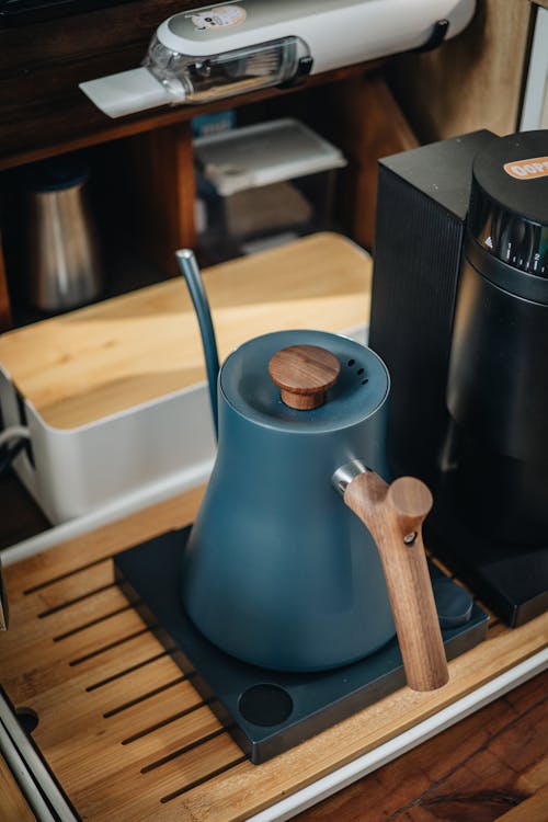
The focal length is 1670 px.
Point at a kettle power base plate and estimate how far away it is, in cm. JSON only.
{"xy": [252, 686], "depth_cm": 110.7}
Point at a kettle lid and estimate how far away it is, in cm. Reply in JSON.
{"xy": [340, 396], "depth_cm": 104.8}
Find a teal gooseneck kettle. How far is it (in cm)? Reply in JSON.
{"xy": [296, 516], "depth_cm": 105.2}
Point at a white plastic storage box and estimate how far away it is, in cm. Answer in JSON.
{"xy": [263, 186], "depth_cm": 152.1}
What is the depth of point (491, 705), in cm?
116.5
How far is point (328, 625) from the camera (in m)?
1.091
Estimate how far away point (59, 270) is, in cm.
139.9
